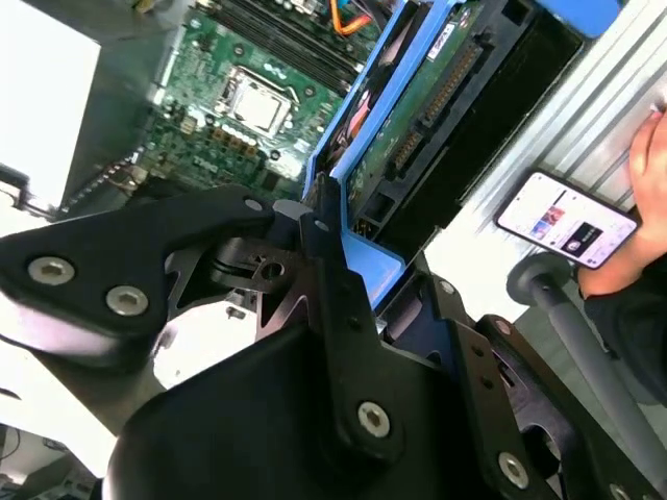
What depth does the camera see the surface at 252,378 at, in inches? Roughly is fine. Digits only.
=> 3
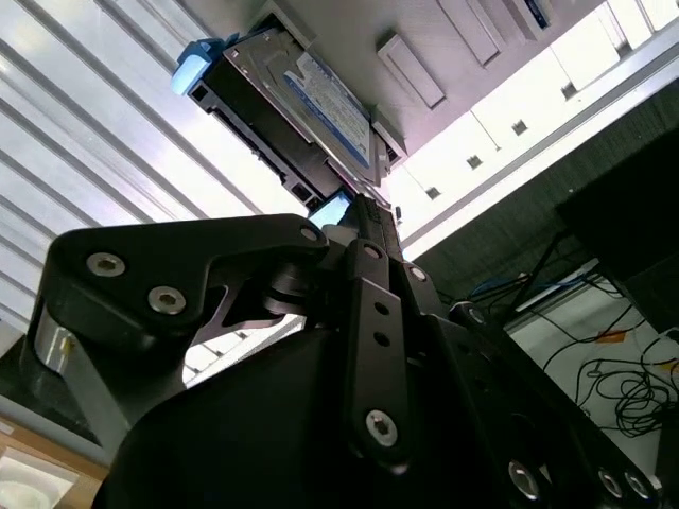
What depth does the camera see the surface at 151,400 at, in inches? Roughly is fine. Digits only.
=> 3
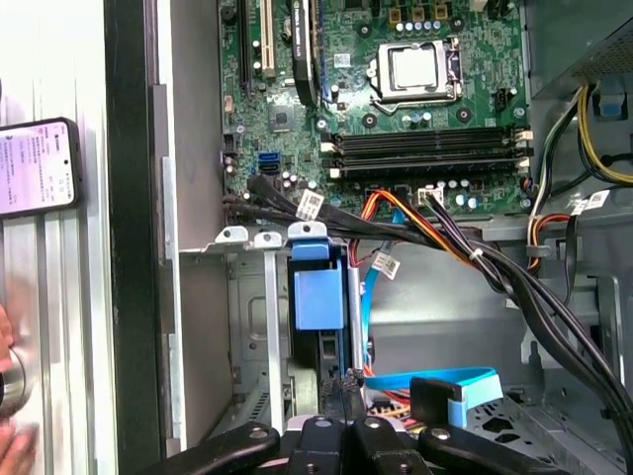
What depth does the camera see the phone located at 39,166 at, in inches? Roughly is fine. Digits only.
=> 13
